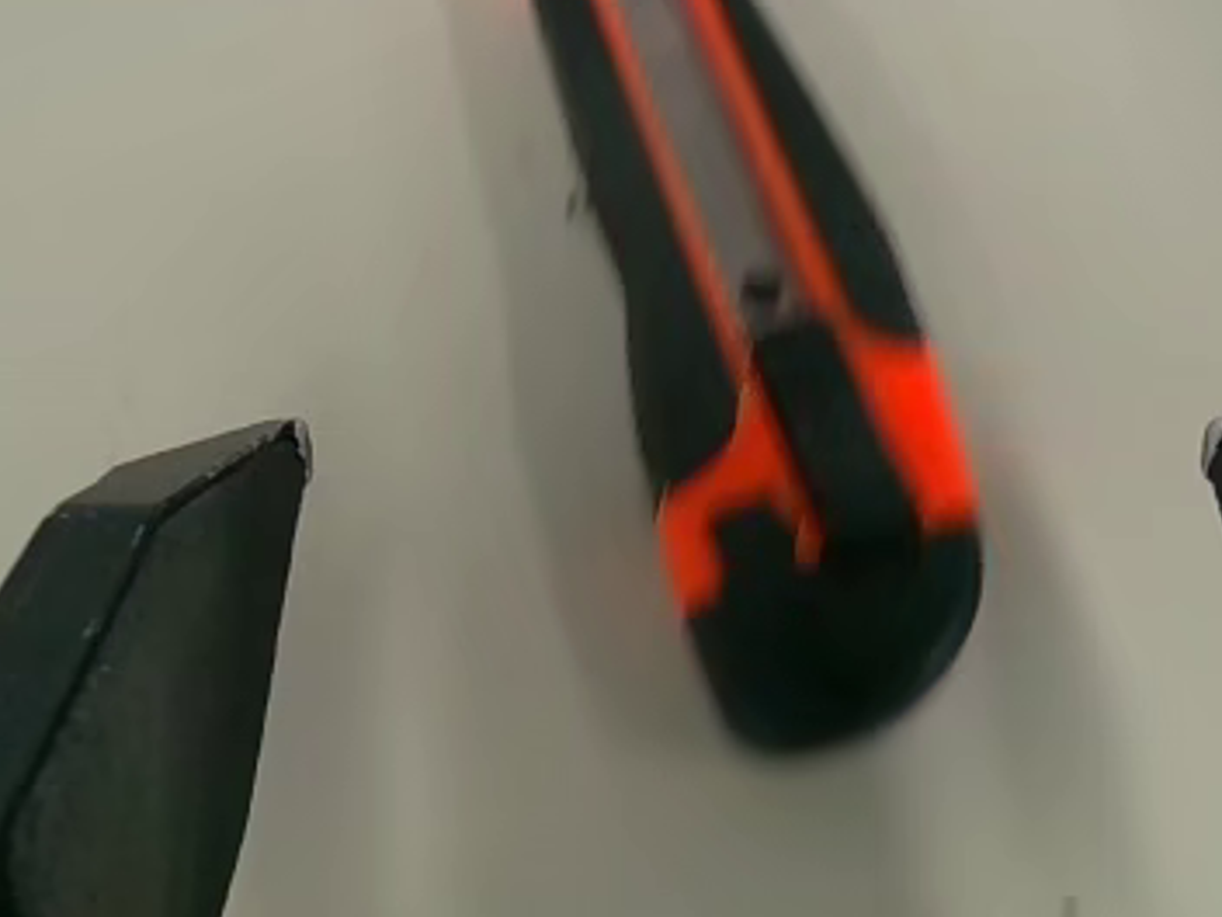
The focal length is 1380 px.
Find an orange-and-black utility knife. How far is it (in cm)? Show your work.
Position in the image: (796, 415)
Opposite edges: (623, 286), (878, 217)
Apparent span = sqrt((878 - 623)^2 + (286 - 217)^2) = 264 px
Physical span ≈ 2.9 cm
Distance = focal length * physical span / apparent span = 1380 * 2.9 / 264 = 15.2 cm
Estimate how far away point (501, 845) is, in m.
0.133
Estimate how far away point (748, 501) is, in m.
0.138
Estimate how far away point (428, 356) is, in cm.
15.3
